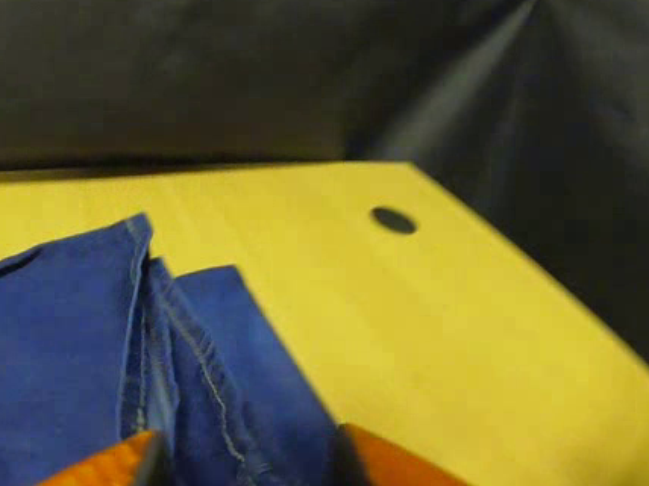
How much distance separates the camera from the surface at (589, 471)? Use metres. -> Depth: 0.250 m.
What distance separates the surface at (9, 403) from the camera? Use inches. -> The camera is 6.9 in from the surface at (9, 403).
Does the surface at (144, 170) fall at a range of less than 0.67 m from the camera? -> Yes.
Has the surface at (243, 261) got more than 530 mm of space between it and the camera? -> No.
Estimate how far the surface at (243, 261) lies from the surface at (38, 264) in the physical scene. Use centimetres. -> Estimated: 14.6 cm.
